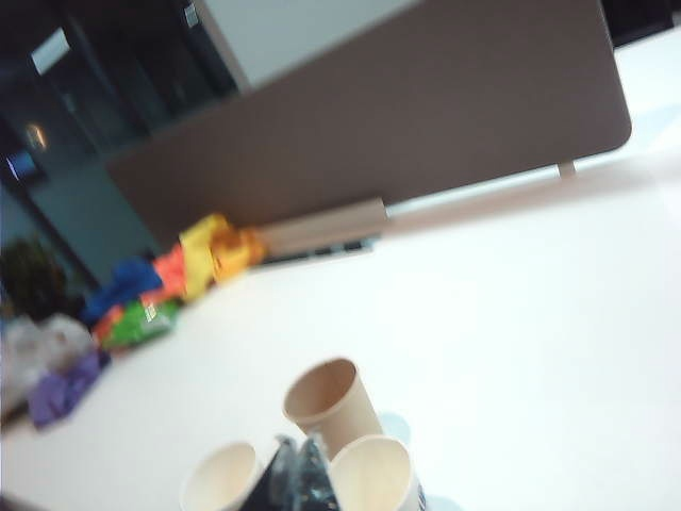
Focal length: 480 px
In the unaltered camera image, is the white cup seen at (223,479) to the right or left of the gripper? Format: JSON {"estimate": "left"}
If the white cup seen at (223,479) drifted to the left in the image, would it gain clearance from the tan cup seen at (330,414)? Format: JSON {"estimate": "yes"}
